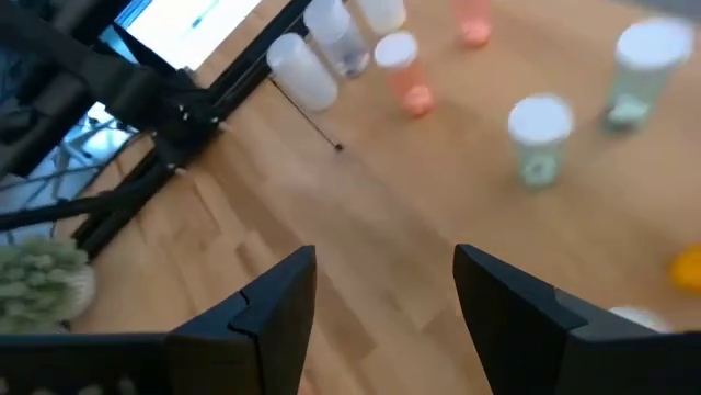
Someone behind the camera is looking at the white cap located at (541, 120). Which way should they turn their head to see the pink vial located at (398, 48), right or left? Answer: left
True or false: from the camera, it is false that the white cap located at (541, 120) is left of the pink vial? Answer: true
